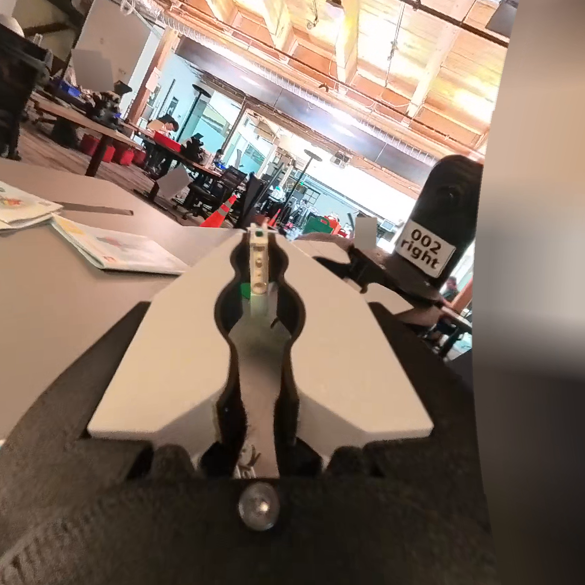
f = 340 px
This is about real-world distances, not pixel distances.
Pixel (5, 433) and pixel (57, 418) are 155 mm apart.
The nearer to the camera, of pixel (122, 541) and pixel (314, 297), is pixel (122, 541).
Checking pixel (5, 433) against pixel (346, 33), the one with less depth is pixel (5, 433).
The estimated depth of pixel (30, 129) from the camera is 4275 mm.
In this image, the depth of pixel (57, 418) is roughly 64 mm.
